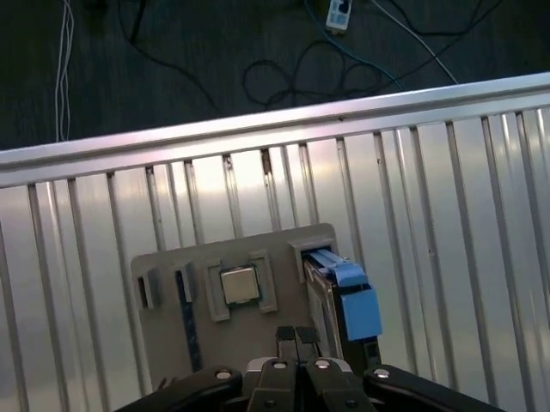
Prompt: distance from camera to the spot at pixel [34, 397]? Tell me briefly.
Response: About 33.7 centimetres.

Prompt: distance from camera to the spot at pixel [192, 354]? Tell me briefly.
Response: Depth: 32.0 centimetres.

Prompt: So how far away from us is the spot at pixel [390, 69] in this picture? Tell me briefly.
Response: Approximately 121.3 centimetres.

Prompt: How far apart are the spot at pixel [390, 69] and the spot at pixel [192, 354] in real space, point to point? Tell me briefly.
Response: It's about 120.8 centimetres.

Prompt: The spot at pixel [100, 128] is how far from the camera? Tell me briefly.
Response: Depth: 116.6 centimetres.

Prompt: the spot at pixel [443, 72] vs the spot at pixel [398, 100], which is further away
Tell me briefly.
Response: The spot at pixel [443, 72] is the farther one.

